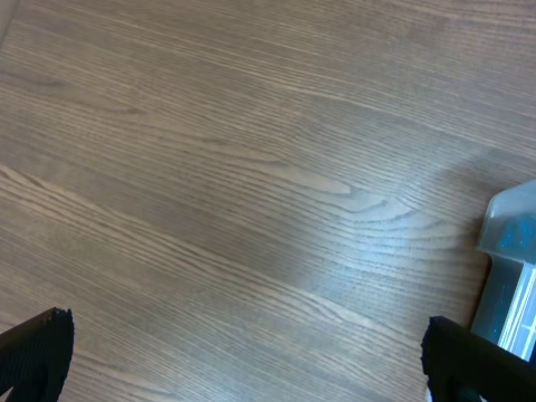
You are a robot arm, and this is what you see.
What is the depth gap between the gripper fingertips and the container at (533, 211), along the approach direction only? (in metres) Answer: 0.182
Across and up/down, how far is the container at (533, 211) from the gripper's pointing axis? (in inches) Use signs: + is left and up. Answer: [-9.0, -2.3]
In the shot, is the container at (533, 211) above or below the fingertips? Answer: above
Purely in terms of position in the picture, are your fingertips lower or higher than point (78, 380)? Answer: higher
